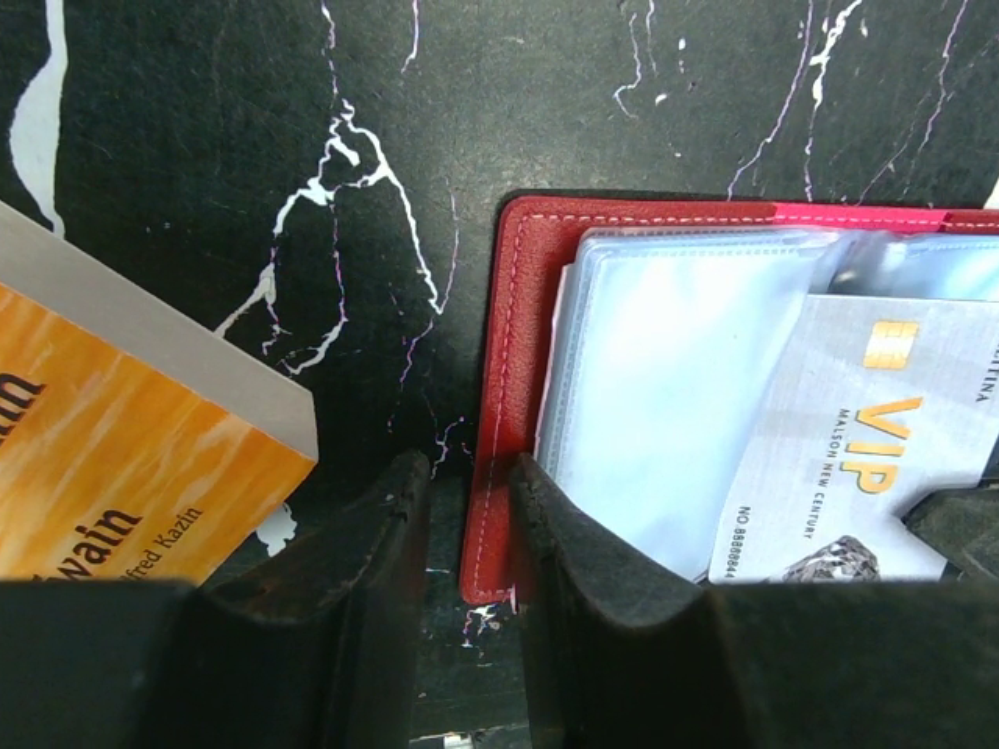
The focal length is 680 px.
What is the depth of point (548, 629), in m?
0.078
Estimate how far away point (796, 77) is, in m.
0.126
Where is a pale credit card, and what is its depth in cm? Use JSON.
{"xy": [899, 370], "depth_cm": 14.5}
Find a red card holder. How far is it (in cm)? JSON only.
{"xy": [545, 222], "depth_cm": 12.6}
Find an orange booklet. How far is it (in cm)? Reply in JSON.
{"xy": [67, 443], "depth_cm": 10.3}
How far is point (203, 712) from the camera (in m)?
0.039
